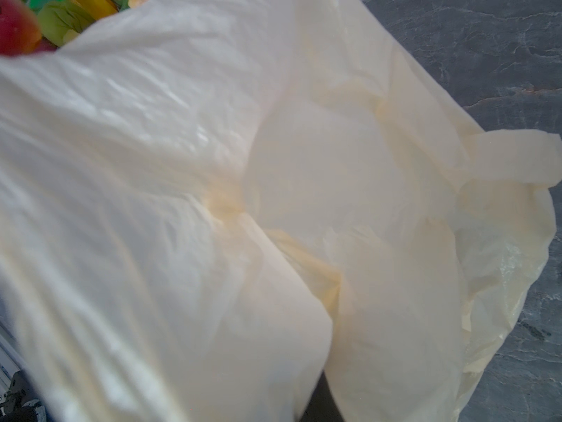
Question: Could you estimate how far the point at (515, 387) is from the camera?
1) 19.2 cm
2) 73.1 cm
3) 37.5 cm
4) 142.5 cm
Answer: 1

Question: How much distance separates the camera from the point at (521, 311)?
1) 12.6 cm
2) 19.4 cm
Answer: 2

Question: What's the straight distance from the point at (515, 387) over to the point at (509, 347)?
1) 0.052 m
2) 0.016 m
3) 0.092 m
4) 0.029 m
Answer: 4

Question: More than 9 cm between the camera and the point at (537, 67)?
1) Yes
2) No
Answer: 1

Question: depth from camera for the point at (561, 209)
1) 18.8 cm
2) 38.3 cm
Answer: 1

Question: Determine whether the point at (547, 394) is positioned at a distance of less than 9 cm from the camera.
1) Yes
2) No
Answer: 2

